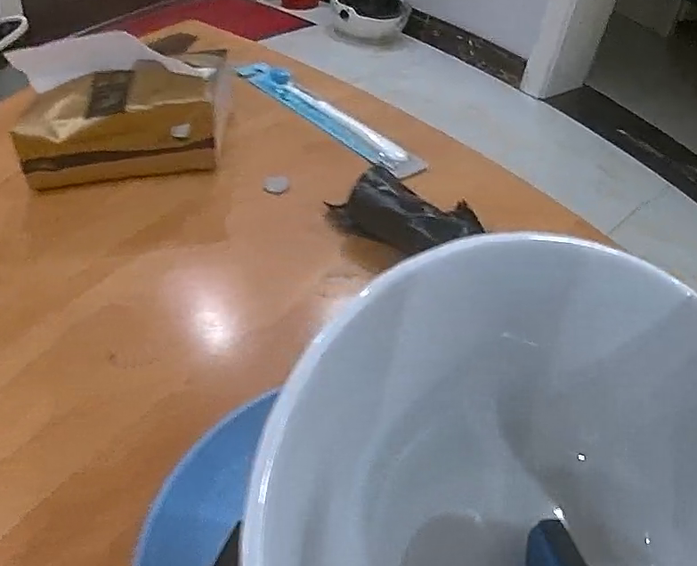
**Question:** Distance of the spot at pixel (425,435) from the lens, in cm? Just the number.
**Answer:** 12.2

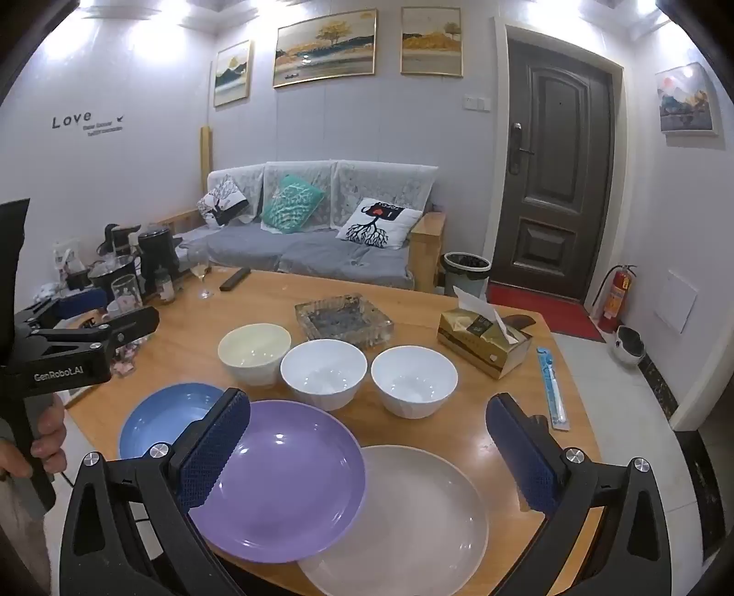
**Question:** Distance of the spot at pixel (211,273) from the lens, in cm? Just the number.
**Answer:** 83.6

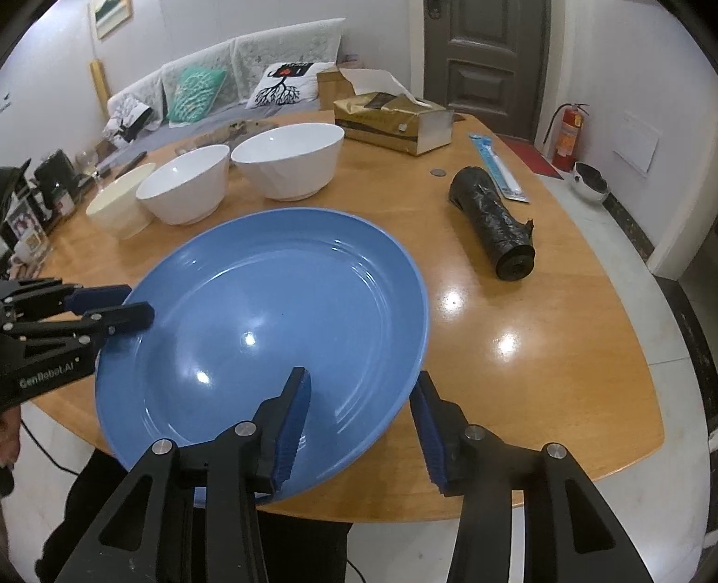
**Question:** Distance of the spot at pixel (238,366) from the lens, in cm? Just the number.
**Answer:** 15.5

